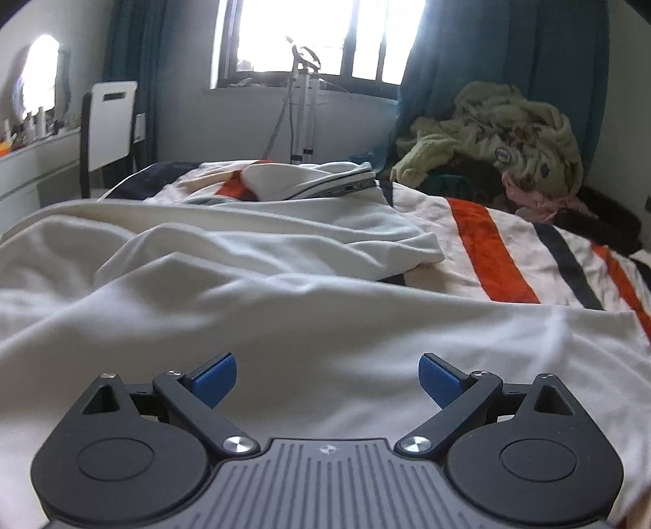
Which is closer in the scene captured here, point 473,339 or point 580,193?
point 473,339

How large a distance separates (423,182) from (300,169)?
911 mm

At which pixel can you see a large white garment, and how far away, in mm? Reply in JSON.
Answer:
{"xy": [252, 309], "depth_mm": 192}

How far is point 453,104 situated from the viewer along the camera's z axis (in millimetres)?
1334

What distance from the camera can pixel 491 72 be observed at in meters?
1.220

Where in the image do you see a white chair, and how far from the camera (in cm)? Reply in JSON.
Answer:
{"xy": [109, 130], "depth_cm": 89.9}

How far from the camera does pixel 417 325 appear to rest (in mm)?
252

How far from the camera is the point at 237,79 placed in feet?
4.806

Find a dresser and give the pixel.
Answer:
[36, 162]

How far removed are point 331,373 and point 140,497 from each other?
0.174 m

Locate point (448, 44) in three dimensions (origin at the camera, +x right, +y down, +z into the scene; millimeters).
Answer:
(635, -1266, 1139)

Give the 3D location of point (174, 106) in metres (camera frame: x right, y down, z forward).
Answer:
(-0.930, -1.068, 1.428)

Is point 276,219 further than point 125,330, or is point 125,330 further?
point 276,219

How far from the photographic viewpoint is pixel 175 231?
0.223 meters

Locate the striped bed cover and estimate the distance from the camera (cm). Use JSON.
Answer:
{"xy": [492, 252], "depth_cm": 45.1}

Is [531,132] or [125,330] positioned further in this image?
[531,132]

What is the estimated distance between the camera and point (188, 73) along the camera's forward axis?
133.1cm

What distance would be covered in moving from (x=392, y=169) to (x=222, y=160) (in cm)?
98.2

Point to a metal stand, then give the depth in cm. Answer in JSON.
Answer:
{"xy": [301, 114], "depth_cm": 136.7}

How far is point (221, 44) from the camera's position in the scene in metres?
1.307

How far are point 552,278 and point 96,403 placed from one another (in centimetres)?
57.6

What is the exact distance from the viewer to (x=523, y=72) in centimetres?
118.3
